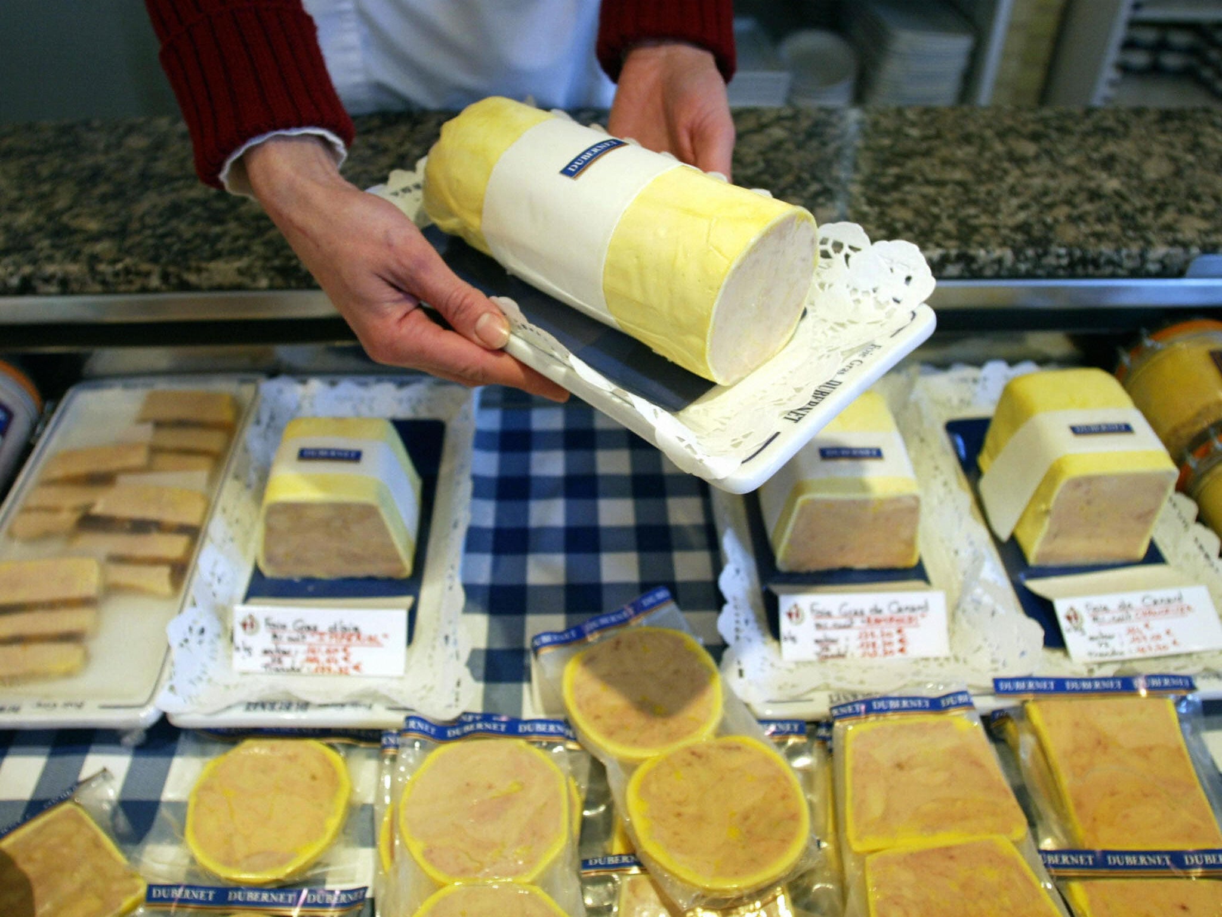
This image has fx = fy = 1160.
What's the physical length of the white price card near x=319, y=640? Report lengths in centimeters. Around 9.7 centimetres
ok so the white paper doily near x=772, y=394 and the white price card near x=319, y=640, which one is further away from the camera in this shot The white price card
